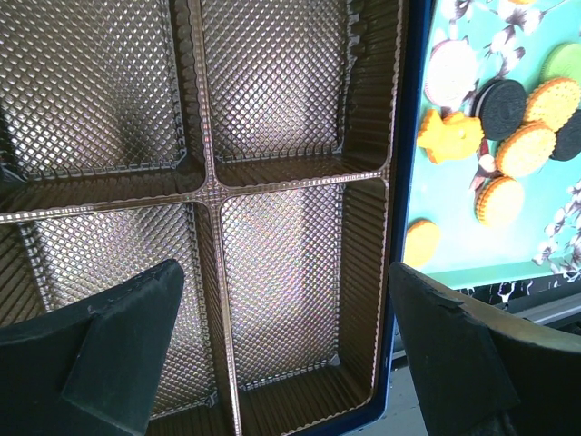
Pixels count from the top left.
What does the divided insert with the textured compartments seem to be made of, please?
It seems to be made of thin, shiny molded plastic.

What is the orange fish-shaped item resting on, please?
It is resting on a mint-green surface with a floral pattern.

Of the two, the gold box insert at (x=290, y=263) and the surface at (x=397, y=301), which one is farther back?
The farther one is the gold box insert at (x=290, y=263).

Check whether the surface at (x=245, y=391) lies at a greater depth than the surface at (x=123, y=193). Reply YES or NO.
YES

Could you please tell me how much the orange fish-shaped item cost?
Can't tell from the photo.

Give me the range from the camera to the surface at (x=38, y=417). Round it.
Around 0.07m.

